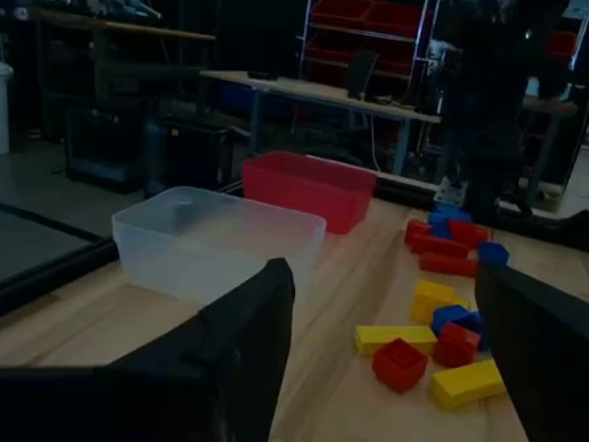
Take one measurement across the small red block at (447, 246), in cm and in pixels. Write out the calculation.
Real size ≈ 7.9 cm
Endpoints: (411, 243), (469, 249)
Size in pixels = sqrt((469 - 411)^2 + (249 - 243)^2) = 58 px
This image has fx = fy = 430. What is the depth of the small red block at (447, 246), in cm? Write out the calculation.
Distance from the camera = focal length * real size / size in pixels = 430 * 7.9 / 58 = 58.6 cm
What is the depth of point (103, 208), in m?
2.483
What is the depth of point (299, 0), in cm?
336.1
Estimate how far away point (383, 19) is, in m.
3.112
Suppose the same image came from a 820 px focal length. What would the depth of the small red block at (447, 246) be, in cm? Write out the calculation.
Distance from the camera = focal length * real size / size in pixels = 820 * 7.9 / 58 = 111.7 cm
